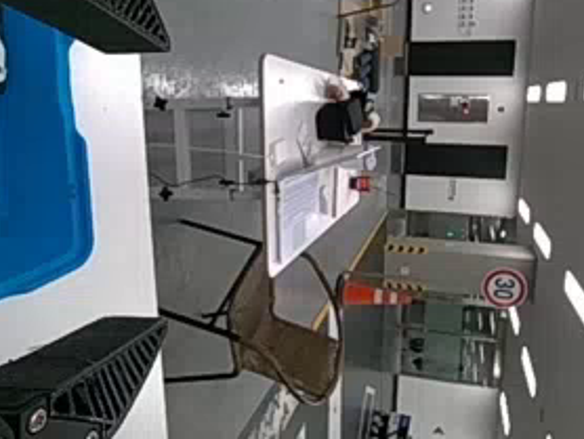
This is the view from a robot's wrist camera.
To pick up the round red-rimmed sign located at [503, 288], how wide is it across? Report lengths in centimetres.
About 45.4 centimetres
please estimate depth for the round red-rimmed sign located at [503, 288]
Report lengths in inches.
About 188.8 inches
